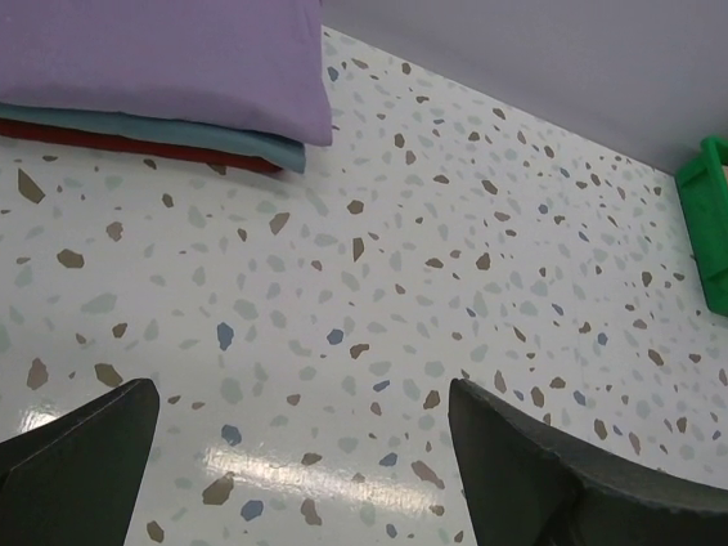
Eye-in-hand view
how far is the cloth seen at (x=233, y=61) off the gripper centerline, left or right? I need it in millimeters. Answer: About 64 mm to the left, I think.
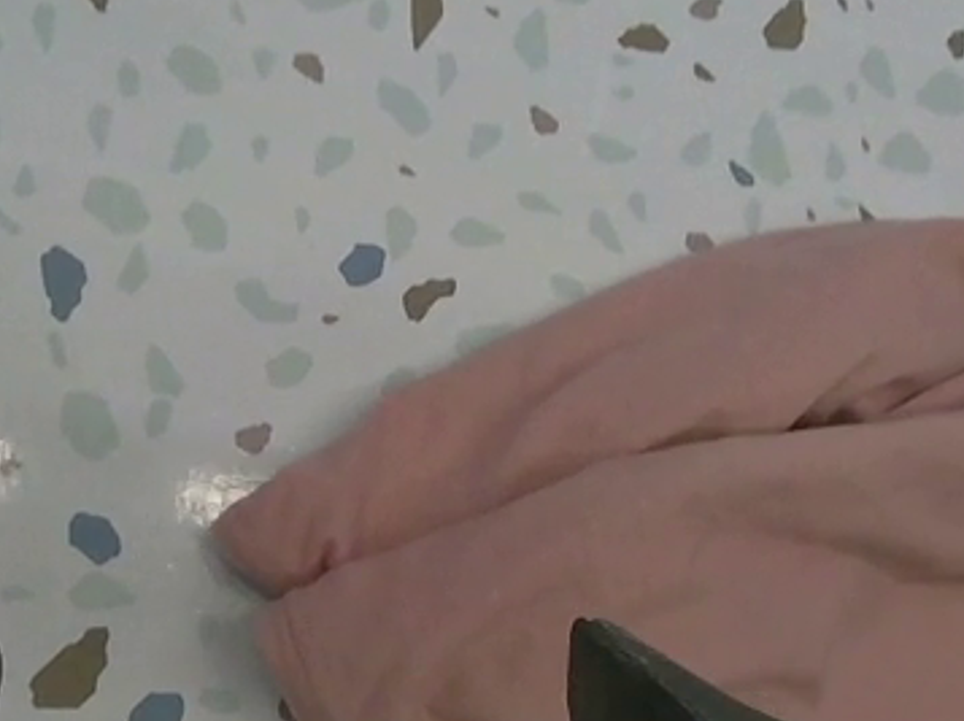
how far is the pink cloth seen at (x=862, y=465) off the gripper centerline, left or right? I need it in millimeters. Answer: About 155 mm to the right, I think.
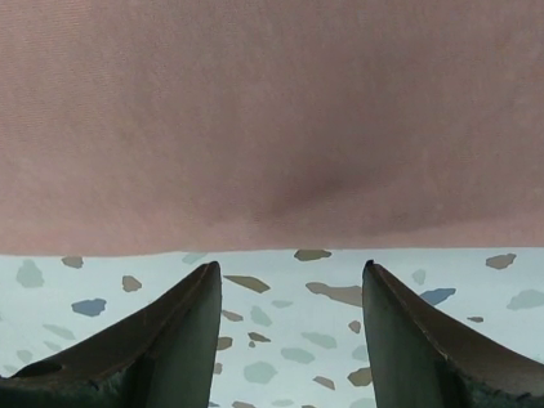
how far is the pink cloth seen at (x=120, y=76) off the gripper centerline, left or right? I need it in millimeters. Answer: About 49 mm to the left, I think.
